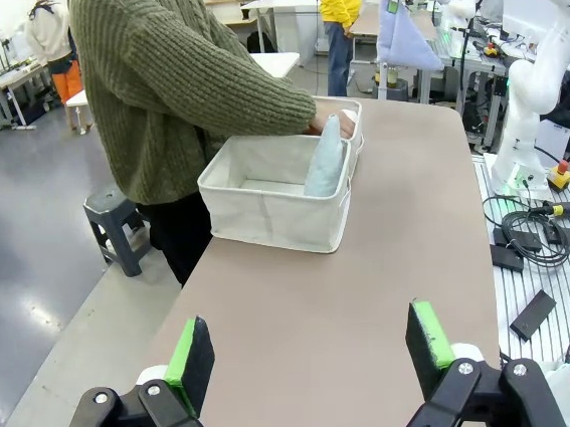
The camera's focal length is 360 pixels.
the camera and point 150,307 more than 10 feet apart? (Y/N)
N
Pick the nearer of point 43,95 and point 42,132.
point 42,132
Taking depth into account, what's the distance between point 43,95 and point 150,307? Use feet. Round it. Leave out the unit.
12
